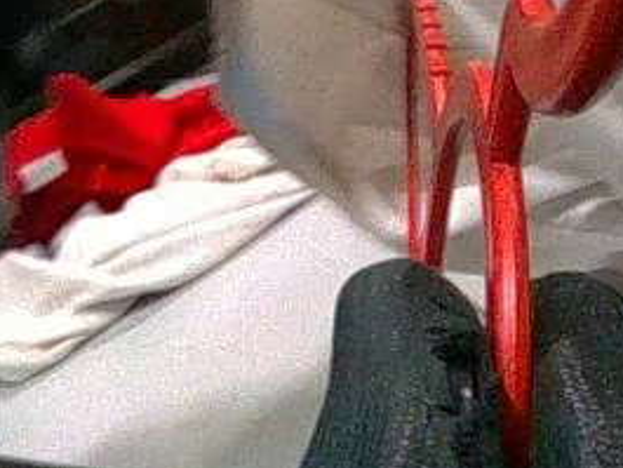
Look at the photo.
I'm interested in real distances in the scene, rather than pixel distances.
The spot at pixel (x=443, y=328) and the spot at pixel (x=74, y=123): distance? about 0.598m
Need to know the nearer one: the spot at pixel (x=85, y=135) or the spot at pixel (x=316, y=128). the spot at pixel (x=316, y=128)
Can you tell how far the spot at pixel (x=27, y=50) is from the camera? about 0.201m
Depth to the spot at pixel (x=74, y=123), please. about 0.645m
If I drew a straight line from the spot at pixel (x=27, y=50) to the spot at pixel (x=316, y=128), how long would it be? about 0.072m
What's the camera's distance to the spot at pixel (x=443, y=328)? about 0.076m
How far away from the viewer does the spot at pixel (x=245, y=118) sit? about 0.234m
